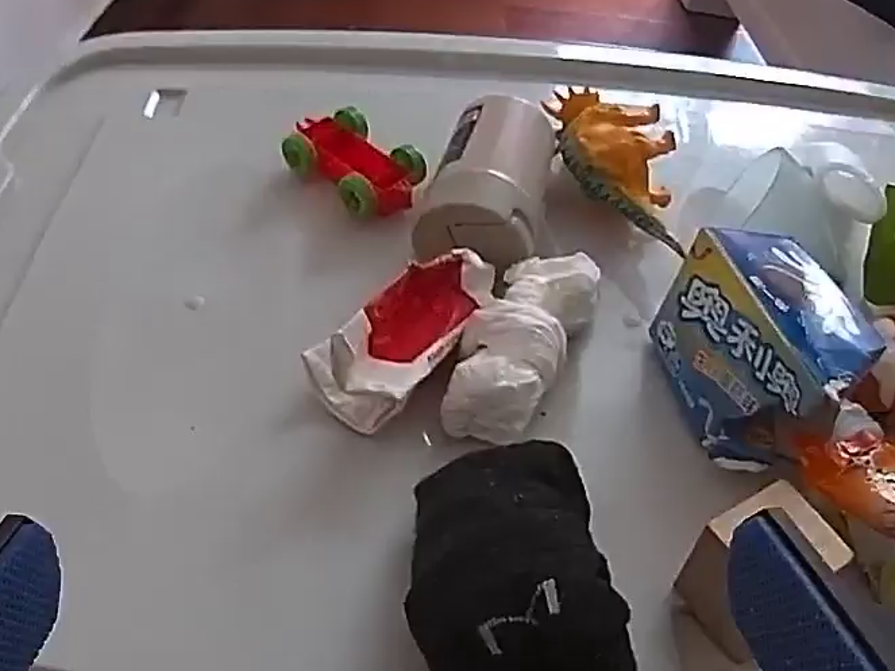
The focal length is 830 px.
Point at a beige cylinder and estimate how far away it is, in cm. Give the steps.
Location: (486, 197)
Edges: (432, 173), (547, 189)
Size in pixels = sqrt((547 - 432)**2 + (189 - 173)**2) = 116 px
Real size ~ 4.9 cm
Depth = focal length * real size / size in pixels = 830 * 4.9 / 116 = 35.1 cm
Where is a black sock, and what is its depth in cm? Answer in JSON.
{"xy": [513, 602], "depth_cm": 18.2}
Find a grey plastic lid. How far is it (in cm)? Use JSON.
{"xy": [122, 447], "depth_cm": 27.3}
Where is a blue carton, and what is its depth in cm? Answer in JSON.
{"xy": [763, 353], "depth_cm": 25.6}
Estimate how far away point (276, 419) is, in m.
0.287
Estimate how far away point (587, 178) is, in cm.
36.1
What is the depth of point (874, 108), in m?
0.471
